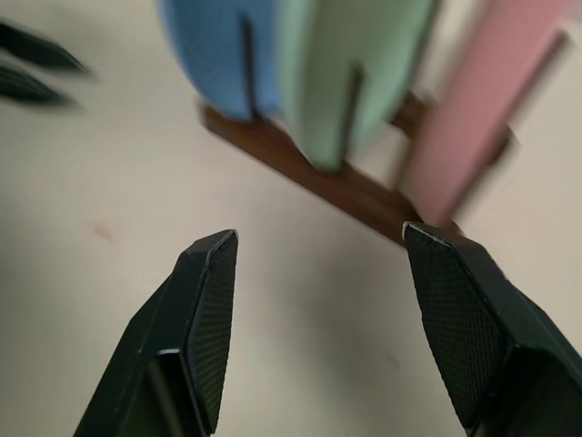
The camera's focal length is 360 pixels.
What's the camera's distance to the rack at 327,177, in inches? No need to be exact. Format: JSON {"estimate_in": 10}
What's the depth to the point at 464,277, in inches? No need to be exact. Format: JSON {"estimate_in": 3}
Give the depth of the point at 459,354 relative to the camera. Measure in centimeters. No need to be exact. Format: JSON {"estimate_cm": 7}
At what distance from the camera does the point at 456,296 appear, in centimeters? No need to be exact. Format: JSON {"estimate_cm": 7}
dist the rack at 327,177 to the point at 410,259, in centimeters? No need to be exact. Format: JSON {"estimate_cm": 16}
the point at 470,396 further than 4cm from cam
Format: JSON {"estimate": true}
